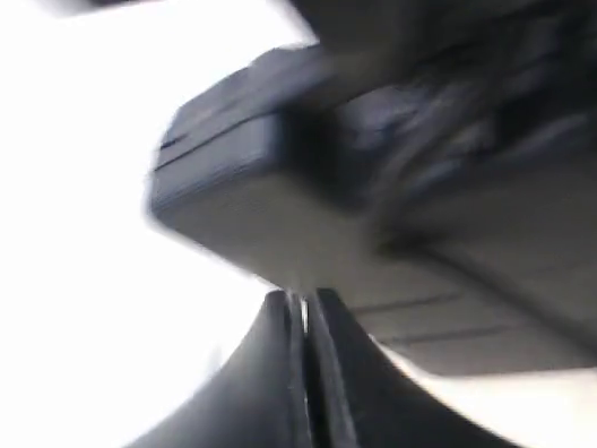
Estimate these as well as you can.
- Estimate the camera's range to the point at <519, 103>. In mm, please. Leave out the unit.
= 147
- does the camera sit more than 400 millimeters from the point at <225, 149>
Write 1 for yes and 0 for no.
= 0
- I want to know how far the point at <444, 49> is from the camera. In mm, please. Leave out the unit.
= 145
- The point at <24, 397> and the point at <329, 367>: which is further from the camera?
= point at <24, 397>
- What is the depth value of the point at <24, 168>, in mm? Leave out the unit.
= 409
